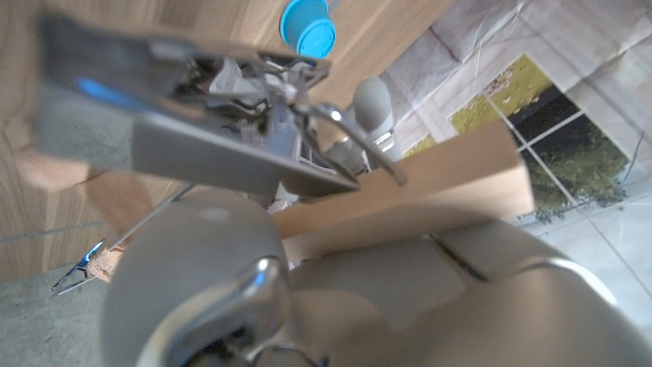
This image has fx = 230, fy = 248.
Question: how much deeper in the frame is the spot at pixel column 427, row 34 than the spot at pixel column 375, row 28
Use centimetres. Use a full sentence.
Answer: The camera's distance to the spot at pixel column 427, row 34 is greater than its distance to the spot at pixel column 375, row 28 by 8.7 cm.

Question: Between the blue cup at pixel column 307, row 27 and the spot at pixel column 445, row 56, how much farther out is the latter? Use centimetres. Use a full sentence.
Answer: The spot at pixel column 445, row 56 sits deeper in the scene than the blue cup at pixel column 307, row 27, by 18.9 cm.

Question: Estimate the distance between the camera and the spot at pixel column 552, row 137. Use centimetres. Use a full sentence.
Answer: Along the camera's viewing axis, the spot at pixel column 552, row 137 is 37.3 cm out.

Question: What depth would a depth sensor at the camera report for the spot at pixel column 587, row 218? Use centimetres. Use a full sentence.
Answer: Along the camera's viewing axis, the spot at pixel column 587, row 218 is 34.9 cm out.

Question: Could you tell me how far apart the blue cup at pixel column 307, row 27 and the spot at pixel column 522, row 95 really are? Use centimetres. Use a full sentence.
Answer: The segment joining the blue cup at pixel column 307, row 27 and the spot at pixel column 522, row 95 has a length of 38.9 cm.

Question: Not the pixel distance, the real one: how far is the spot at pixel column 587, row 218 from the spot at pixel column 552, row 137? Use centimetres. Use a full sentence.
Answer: Taking depth into account, the spot at pixel column 587, row 218 and the spot at pixel column 552, row 137 are 12.6 cm apart.

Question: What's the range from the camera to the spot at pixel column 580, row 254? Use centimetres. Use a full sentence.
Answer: The range from the camera to the spot at pixel column 580, row 254 is 35.6 cm.

